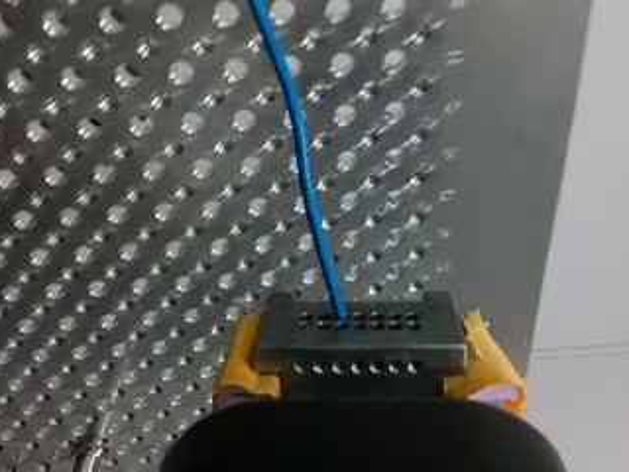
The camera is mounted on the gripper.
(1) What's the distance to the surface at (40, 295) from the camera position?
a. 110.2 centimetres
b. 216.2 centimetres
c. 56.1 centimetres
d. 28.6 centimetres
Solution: d
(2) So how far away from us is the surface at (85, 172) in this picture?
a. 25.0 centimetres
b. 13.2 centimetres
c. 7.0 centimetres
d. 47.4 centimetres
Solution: a
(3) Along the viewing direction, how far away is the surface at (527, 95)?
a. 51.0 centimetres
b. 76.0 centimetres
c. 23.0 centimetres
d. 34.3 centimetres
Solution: c
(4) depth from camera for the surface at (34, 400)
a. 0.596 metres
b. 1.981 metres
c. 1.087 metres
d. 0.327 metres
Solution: d
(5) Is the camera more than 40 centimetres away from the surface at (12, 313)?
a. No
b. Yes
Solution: a
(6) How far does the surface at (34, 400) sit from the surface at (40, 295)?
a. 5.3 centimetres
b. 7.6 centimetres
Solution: b
